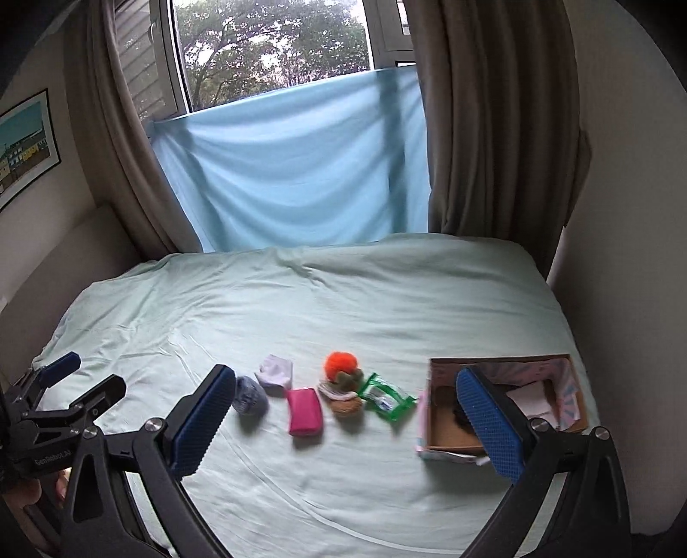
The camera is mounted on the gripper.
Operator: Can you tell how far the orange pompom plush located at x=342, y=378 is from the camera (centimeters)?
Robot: 51.3
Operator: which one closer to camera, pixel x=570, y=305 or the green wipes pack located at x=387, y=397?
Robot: green wipes pack located at x=387, y=397
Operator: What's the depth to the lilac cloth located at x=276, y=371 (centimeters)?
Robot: 59.1
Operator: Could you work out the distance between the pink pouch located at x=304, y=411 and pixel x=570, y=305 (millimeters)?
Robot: 924
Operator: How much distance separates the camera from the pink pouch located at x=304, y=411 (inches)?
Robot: 19.0
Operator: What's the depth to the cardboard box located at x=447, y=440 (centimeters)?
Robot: 41.2
